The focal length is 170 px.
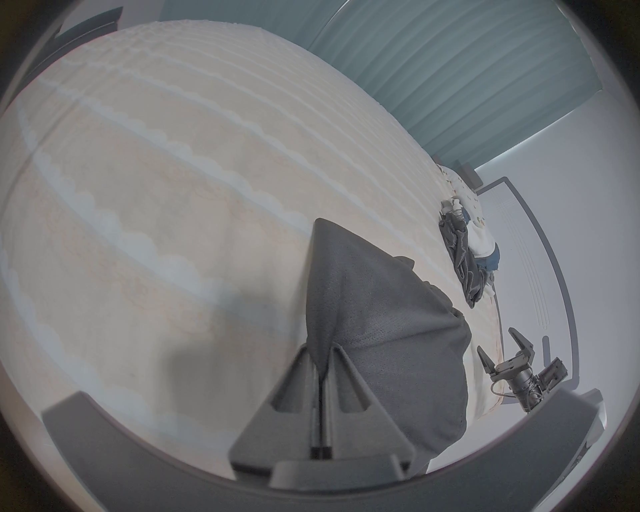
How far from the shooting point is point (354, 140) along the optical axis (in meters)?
0.273

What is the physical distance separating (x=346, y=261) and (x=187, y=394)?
130 millimetres

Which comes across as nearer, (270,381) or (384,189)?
(270,381)

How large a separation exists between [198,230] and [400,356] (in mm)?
191

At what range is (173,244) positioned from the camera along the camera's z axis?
8.0cm

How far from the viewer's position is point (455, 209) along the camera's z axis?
430 mm

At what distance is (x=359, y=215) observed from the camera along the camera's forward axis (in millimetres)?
191

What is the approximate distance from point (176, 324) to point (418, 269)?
273mm

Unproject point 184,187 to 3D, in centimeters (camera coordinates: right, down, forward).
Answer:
(-9.0, -4.6, 9.3)

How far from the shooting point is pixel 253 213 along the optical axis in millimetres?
117

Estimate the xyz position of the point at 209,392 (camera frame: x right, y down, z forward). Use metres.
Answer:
(-0.056, 0.070, 0.064)

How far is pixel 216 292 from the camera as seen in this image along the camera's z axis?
0.285 feet

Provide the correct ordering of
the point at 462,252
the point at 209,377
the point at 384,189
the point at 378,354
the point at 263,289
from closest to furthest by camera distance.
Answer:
the point at 209,377 → the point at 263,289 → the point at 378,354 → the point at 384,189 → the point at 462,252

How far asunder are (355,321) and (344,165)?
0.194 metres

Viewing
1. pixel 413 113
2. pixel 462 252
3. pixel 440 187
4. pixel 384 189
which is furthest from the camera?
pixel 413 113

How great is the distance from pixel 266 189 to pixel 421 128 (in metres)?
1.633

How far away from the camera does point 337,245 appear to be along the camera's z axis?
13.3 cm

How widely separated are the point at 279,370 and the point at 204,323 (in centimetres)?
5.0

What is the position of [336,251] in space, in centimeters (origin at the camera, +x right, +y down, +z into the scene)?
(1.3, -0.3, 12.9)

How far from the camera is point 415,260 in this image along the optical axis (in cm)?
23.5

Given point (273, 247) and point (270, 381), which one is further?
point (273, 247)

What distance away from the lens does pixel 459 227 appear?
1.187 ft

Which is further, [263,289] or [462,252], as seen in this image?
[462,252]
